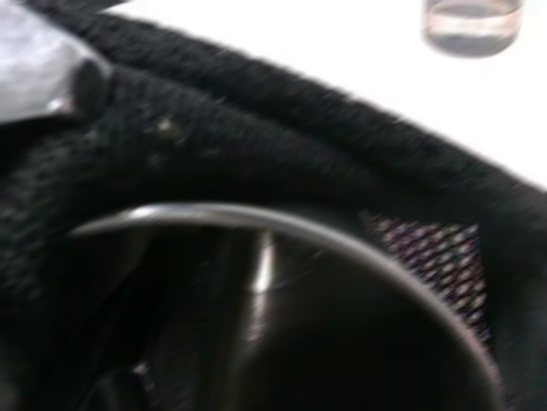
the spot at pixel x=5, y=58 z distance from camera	5.1 centimeters.
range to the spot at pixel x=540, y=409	6.5 centimeters.
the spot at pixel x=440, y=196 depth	5.9 centimeters.
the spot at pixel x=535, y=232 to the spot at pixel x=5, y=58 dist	6.6 centimeters.
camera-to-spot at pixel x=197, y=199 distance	5.6 centimeters.
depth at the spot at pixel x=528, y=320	6.7 centimeters.
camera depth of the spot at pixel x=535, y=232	6.0 centimeters.
